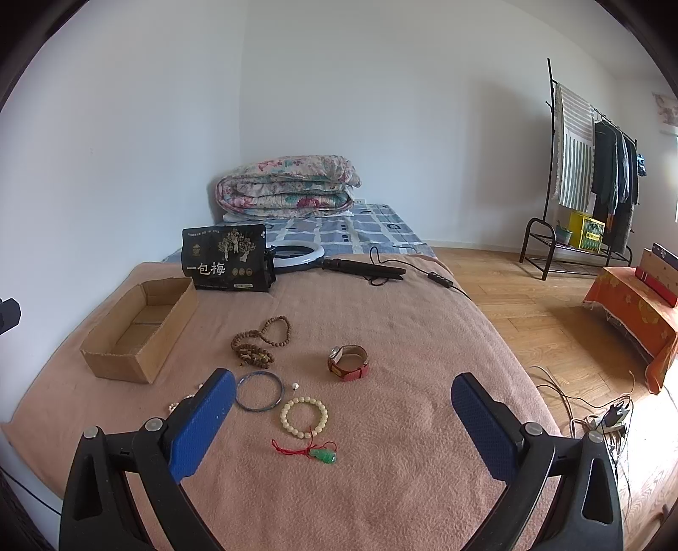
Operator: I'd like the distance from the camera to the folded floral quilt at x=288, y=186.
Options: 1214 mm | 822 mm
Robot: 1214 mm
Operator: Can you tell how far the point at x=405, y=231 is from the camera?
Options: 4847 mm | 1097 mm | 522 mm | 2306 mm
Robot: 1097 mm
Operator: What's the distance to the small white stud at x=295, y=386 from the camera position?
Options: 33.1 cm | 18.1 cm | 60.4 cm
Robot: 33.1 cm
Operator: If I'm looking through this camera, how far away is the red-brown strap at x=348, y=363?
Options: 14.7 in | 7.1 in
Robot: 14.7 in
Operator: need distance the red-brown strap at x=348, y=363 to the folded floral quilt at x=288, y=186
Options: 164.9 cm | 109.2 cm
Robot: 109.2 cm
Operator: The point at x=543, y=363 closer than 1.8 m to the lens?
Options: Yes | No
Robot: Yes
